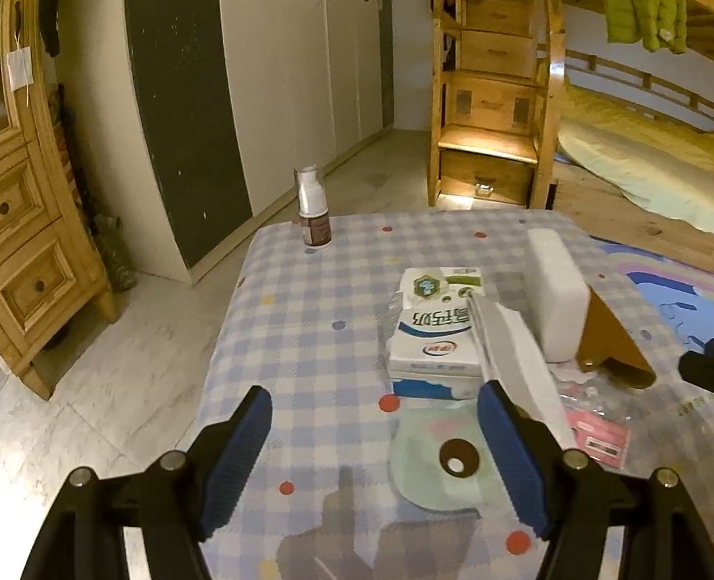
Question: Please determine how far apart the spot at x=580, y=170 and the spot at x=548, y=473 are. (in cm) Tell me briefly.
Answer: About 136.1 centimetres, straight-line.

Question: in the picture how much farther away the spot at x=566, y=350 is than the spot at x=548, y=473
(in cm) Answer in a sentence.
Answer: The gap is 16.4 centimetres.

Question: Is the spot at x=232, y=117 at less than 200 centimetres from the camera?
Answer: Yes

Question: i need the depth for the spot at x=440, y=68
(in cm) Tell me briefly.
Answer: 107.5 centimetres.

Question: What's the straight distance from the spot at x=232, y=117 over to the spot at x=440, y=68 in cm? Tell me briefly.
Answer: Somewhere around 76.4 centimetres.

Question: i need the depth for the spot at x=637, y=230
(in cm) Answer in a sentence.
Answer: The depth is 105.9 centimetres.

Question: Which one is less deep in the scene, the spot at x=434, y=195 or the spot at x=580, y=170? Answer in a sentence.
Answer: It's the spot at x=580, y=170.

